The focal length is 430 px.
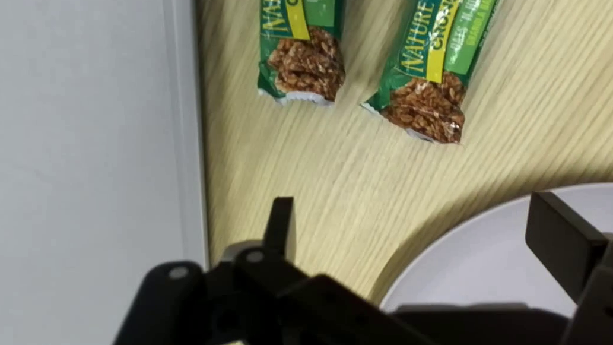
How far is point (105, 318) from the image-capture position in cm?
31.4

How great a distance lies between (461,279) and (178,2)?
0.749 ft

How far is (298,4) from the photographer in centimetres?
19.4

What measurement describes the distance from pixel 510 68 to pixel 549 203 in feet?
0.36

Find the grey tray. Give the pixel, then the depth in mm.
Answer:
[66,131], 258 mm

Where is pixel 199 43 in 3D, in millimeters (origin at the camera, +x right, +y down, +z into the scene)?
(-57, -69, 234)

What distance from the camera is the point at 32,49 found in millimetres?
240

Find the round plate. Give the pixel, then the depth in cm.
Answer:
[463,262], 26.6 cm

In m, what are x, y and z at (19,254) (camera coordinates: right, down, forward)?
(-0.189, 0.054, 0.298)

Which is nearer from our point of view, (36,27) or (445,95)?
(445,95)

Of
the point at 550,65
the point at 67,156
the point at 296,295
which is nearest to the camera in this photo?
the point at 296,295

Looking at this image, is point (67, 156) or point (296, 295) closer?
point (296, 295)

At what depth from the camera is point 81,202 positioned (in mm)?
277

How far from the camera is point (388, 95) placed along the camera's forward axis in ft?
0.70

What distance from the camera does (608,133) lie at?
23.2cm

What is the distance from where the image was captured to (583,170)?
24.1 centimetres

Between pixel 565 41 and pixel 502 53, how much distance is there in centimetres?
3.2

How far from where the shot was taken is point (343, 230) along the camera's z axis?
272mm

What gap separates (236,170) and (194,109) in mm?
48
